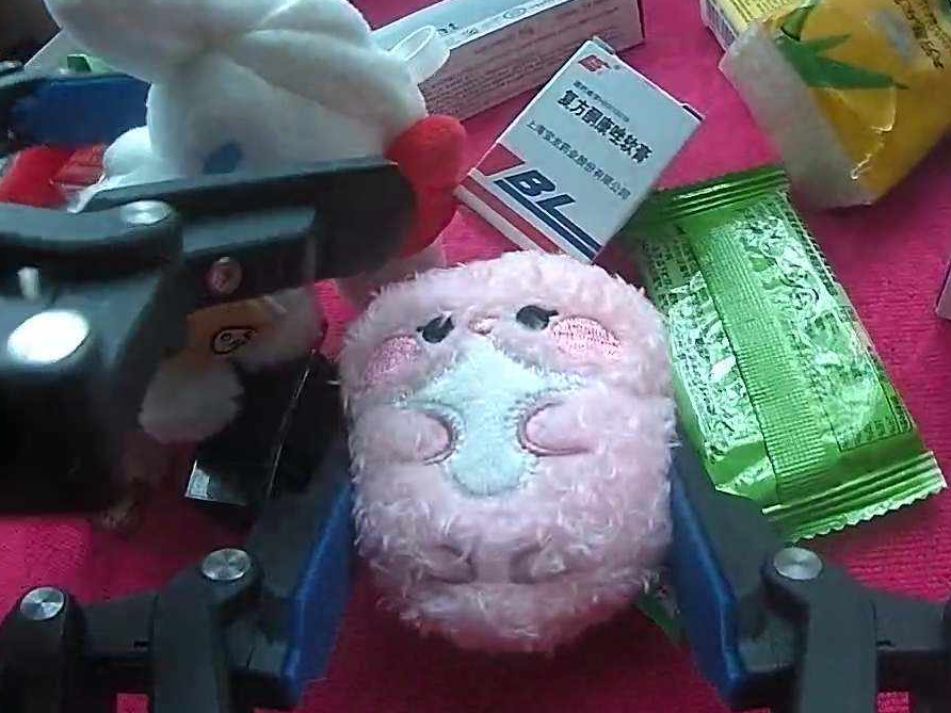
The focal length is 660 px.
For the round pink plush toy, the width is 0.052 m.
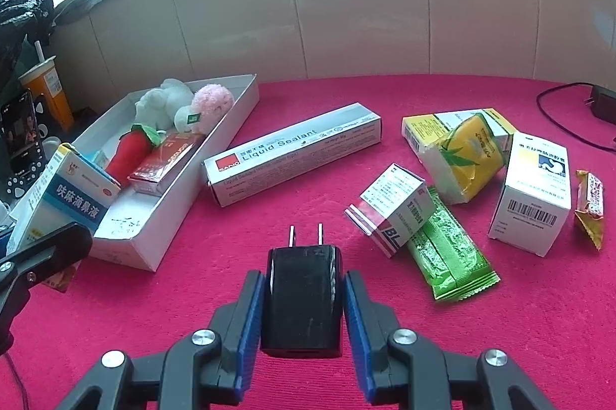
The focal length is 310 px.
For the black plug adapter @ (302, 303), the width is 0.029 m.
